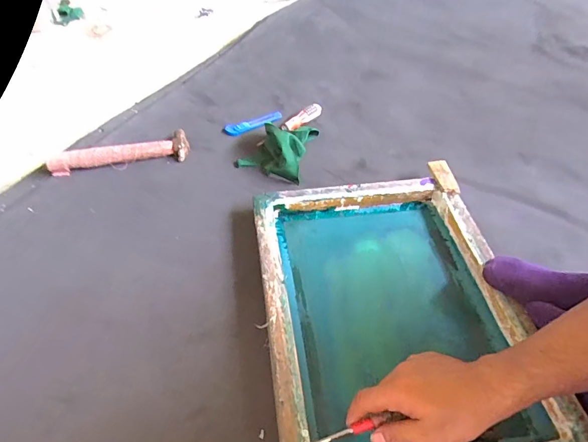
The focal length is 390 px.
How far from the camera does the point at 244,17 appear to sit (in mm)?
1320

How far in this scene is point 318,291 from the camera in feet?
1.939

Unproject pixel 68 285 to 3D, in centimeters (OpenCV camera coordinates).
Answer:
(-36.0, 10.2, 61.7)

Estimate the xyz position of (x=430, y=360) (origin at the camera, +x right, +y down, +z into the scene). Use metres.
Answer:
(0.143, 0.147, 0.407)

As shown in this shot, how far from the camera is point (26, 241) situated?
658 mm

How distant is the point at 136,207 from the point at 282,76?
490 millimetres

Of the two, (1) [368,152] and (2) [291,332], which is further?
(1) [368,152]

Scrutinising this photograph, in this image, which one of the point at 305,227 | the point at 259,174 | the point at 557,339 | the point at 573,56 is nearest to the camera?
the point at 557,339

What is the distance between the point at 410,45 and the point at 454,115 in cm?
24.5

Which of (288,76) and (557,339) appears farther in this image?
(288,76)

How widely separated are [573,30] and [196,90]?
960mm

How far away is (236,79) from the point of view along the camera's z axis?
93.4 cm

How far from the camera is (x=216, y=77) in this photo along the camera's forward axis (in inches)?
36.41

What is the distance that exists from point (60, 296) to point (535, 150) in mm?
927

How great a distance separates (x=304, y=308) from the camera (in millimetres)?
571

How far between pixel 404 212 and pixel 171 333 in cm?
43.2

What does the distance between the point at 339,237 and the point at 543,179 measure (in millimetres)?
406

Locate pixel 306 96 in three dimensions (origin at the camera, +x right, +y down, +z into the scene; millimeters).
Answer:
(30, -290, 903)

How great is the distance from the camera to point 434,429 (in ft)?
1.210

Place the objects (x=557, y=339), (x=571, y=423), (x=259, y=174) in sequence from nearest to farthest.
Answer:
(x=557, y=339) → (x=571, y=423) → (x=259, y=174)

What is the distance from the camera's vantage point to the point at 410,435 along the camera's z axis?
375 mm

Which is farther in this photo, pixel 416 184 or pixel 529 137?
pixel 529 137

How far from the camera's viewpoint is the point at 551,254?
24.55 inches
